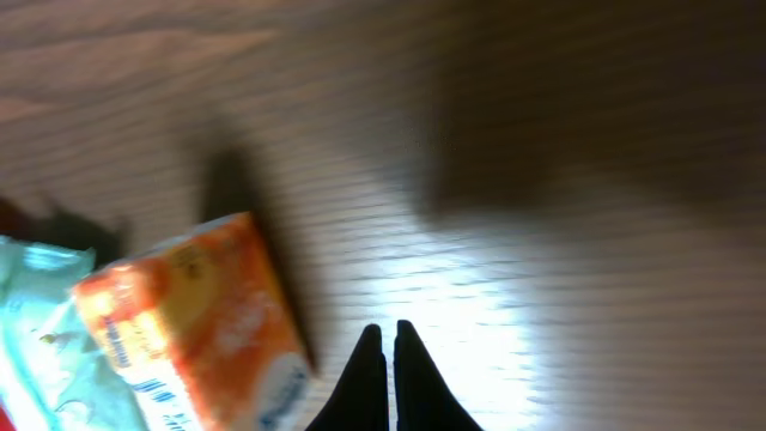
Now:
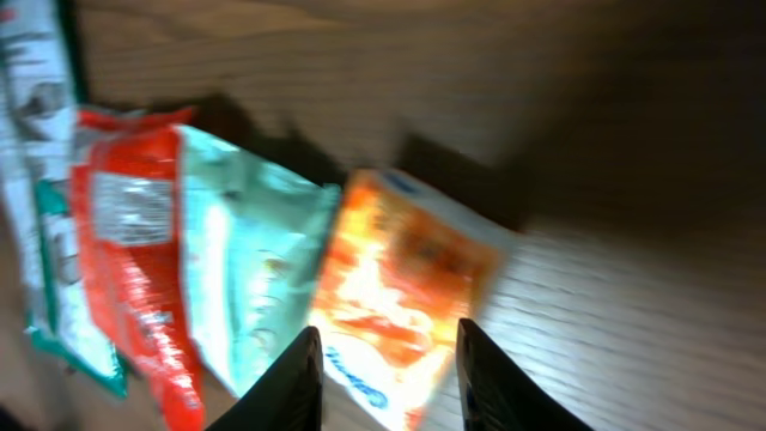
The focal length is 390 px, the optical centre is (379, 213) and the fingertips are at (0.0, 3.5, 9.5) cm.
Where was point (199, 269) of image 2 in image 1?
out of view
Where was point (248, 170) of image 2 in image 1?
[11, 258]
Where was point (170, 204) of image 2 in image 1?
out of view
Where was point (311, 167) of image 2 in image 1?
[84, 235]
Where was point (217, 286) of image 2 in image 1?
[12, 378]
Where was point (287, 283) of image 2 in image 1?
[77, 350]
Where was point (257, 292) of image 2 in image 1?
[51, 369]
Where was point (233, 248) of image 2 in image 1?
[9, 336]
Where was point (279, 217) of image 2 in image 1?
[46, 293]
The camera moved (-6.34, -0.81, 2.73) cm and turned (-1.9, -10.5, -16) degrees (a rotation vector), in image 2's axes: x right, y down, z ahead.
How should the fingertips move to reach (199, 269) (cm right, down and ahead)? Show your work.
Match in image 1: out of view, so can't triangulate
Depth ≈ 15.8 cm
Right of the camera = (x − centre x) × depth / focal length = (199 − 379) × 15.8 / 390 = -7.3 cm
Down from the camera = (y − centre y) × depth / focal length = (269 − 213) × 15.8 / 390 = 2.3 cm
From the fingertips = (right, down, depth) − fingertips = (-7.3, 2.3, 15.8) − (0.0, 3.5, 9.5) = (-7.3, -1.2, 6.3) cm
Between the fingers? no
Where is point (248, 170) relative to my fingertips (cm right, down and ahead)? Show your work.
Match in image 1: (11, 258)
Lens distortion: small
With the camera's turn undone = (11, 258) rotated by (1.9, 10.5, 16) degrees = (130, 160)
Shift in x = 130 − 248 = -118 px
Pixels from centre = 130 − 379 = -249 px
Depth = (focal length × move right − pixels from centre × move ahead) / shift = (390 × (-6.34) − (-249) × 2.73) / (-118) = (-2472.6 − (-679.77)) / (-118) = -1792.83 / (-118) = 15.2 cm
Right of the camera = (x − centre x) × depth / focal length = (248 − 379) × 15.2 / 390 = -5.1 cm
Down from the camera = (y − centre y) × depth / focal length = (170 − 213) × 15.2 / 390 = -1.7 cm
From the fingertips = (right, down, depth) − fingertips = (-5.1, -1.7, 15.2) − (0.0, 3.5, 9.5) = (-5.1, -5.2, 5.7) cm
Between the fingers? no
